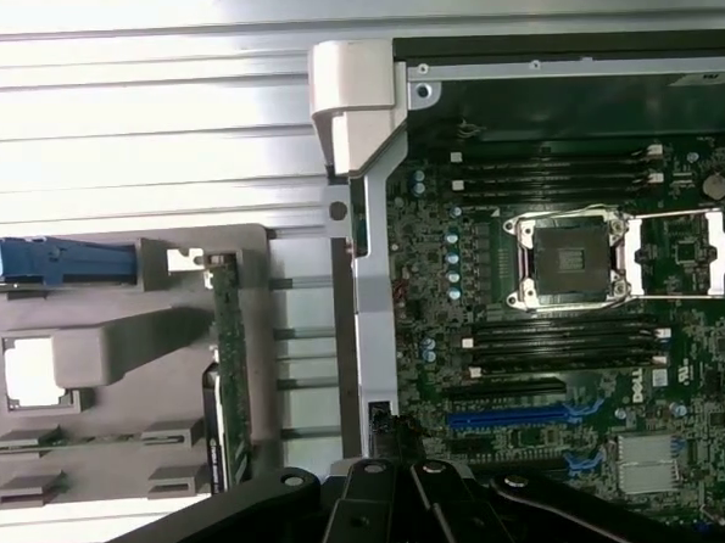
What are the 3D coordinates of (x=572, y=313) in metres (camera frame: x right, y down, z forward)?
(0.159, 0.032, 0.359)

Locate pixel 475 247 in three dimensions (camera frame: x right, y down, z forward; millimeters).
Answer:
(84, -17, 356)

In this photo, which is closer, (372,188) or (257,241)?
(372,188)

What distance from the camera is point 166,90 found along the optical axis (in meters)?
0.377

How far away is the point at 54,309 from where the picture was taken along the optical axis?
1.213 ft

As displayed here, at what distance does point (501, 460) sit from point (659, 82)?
274 millimetres

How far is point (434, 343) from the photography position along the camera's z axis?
0.352 m

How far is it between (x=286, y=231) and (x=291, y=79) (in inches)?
4.66

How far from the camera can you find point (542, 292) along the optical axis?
359mm

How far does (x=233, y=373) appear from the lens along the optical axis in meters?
0.314

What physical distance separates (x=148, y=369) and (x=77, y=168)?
16.6cm

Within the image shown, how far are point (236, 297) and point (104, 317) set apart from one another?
4.62 inches

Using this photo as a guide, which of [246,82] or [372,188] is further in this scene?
[246,82]

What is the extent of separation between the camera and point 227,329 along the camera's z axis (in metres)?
0.312

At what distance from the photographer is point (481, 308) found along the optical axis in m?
0.360

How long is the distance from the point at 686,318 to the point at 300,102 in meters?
0.342

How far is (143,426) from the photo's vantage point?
1.222 ft

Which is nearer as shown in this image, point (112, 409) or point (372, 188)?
point (372, 188)

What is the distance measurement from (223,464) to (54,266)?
5.97 inches

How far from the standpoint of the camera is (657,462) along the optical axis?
0.357m

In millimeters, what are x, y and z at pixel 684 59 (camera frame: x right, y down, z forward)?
(145, -96, 213)
